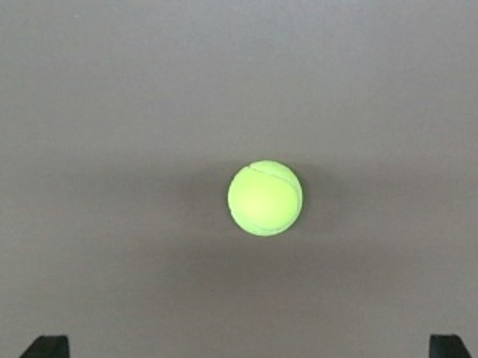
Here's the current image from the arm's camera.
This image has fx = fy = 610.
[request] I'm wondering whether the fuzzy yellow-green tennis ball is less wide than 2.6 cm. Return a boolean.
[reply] false
